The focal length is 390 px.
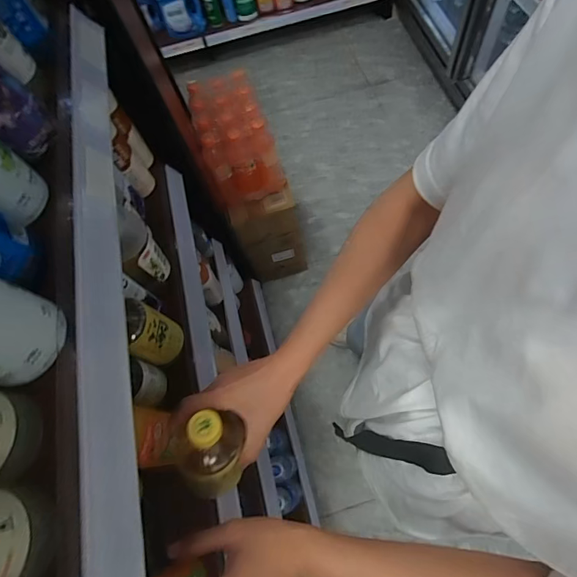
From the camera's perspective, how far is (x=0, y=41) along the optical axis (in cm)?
35.6

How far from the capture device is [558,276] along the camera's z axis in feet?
0.63

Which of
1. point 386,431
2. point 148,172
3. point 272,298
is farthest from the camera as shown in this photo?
point 272,298

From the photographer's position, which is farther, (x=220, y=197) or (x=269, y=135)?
(x=220, y=197)

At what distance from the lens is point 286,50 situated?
207.2 cm

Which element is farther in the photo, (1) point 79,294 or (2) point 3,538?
(1) point 79,294

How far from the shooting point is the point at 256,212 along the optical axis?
1154 millimetres

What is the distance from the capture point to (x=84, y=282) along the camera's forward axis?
1.081ft

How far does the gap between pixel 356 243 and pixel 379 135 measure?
159.1 cm

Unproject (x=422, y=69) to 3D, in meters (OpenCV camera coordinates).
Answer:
(0.697, -1.140, 1.920)

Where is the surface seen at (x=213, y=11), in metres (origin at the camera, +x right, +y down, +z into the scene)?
(-0.367, -1.375, 1.890)

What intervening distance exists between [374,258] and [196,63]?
2021 millimetres

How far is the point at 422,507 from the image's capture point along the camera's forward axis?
0.41 meters

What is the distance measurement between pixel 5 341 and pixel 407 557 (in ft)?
1.19

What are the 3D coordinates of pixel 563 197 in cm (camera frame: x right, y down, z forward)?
(13.7, -4.6, 18.2)

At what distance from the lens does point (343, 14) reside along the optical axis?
6.560 ft

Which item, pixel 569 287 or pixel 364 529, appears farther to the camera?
pixel 364 529

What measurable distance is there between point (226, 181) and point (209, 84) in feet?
0.81

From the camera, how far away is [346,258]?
39.0 cm

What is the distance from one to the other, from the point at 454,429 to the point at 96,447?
258 mm

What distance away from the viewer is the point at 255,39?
202.4cm

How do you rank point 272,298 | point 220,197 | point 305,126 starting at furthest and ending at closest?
point 305,126 > point 272,298 > point 220,197

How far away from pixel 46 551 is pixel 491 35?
1864 millimetres
